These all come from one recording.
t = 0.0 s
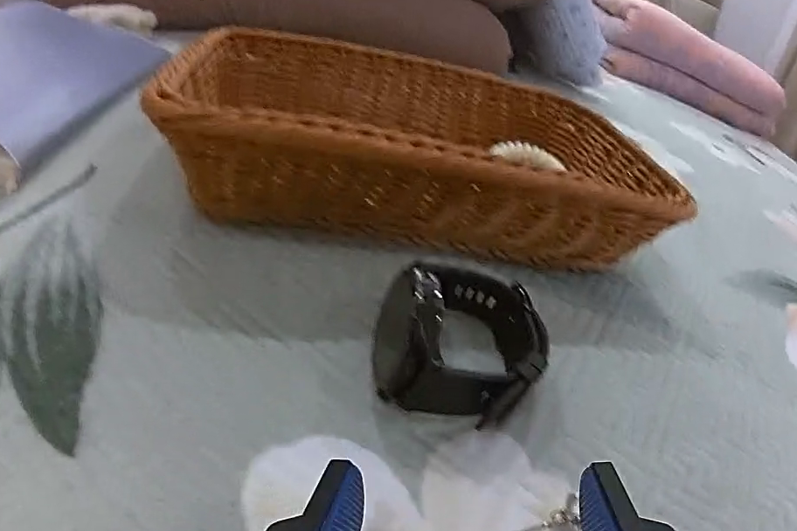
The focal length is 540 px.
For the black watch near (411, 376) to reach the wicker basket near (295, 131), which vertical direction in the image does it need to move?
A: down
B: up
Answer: B
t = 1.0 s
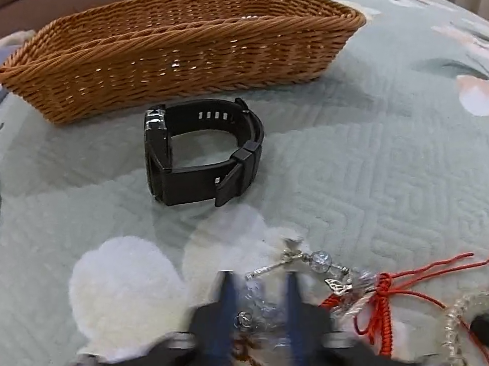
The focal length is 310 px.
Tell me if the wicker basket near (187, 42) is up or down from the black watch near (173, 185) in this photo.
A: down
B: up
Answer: B
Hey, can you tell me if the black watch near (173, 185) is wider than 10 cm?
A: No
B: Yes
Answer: A
